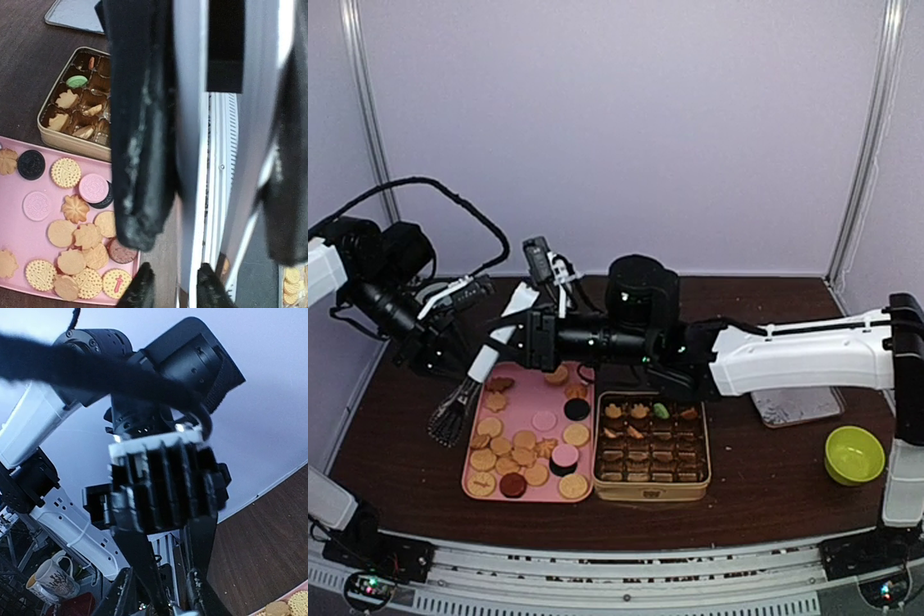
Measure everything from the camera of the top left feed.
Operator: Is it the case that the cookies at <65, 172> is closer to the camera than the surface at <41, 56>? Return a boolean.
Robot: true
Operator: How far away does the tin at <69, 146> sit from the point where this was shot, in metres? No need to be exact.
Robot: 0.32 m or so.
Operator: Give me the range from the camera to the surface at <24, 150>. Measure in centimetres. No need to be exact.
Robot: Around 31 cm.
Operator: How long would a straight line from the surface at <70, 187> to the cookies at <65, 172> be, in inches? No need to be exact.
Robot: Roughly 1 in in a straight line.
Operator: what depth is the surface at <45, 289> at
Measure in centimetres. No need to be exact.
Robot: It's about 24 cm away.
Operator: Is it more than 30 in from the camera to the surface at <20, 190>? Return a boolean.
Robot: false
